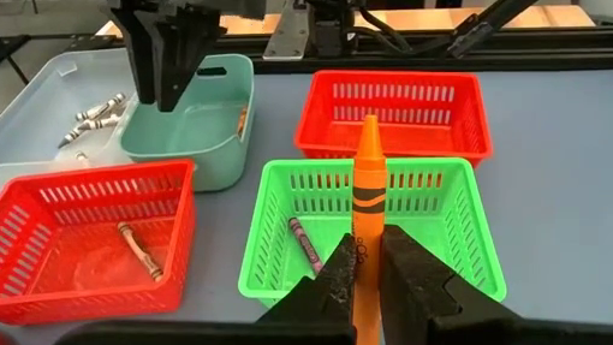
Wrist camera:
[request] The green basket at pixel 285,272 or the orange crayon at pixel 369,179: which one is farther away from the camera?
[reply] green basket
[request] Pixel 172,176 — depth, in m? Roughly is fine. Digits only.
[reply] 0.32
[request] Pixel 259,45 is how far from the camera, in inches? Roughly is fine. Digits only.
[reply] 21
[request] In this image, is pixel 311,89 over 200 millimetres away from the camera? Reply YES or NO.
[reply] YES.
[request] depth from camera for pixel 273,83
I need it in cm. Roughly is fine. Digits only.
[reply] 47
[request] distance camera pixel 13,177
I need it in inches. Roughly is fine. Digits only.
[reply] 13
